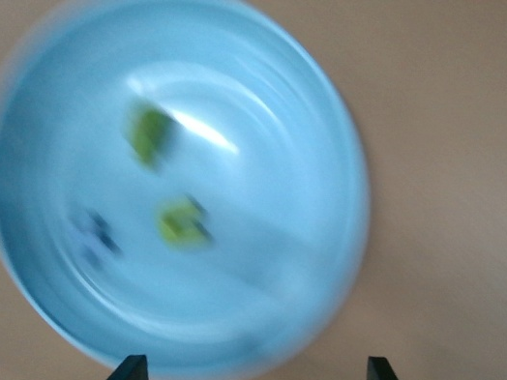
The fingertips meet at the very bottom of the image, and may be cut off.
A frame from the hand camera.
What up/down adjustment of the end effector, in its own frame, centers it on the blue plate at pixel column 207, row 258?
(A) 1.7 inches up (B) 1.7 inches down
A
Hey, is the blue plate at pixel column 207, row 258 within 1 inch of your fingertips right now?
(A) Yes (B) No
B
